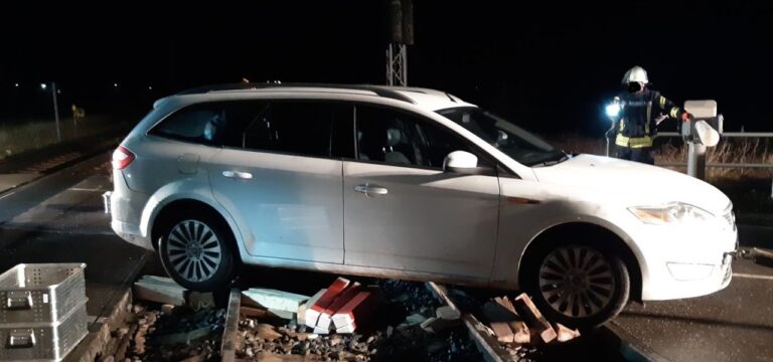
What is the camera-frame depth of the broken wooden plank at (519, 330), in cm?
484.4
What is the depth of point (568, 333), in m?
4.883
